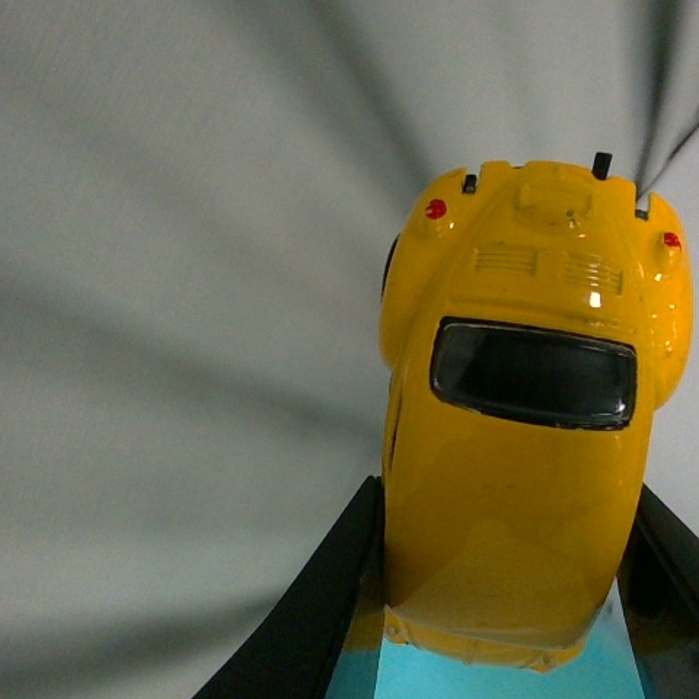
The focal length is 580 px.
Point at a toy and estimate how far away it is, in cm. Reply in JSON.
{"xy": [524, 439], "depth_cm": 7.3}
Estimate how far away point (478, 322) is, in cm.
7.4
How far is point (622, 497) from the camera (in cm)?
7.5
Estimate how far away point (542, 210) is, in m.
0.076
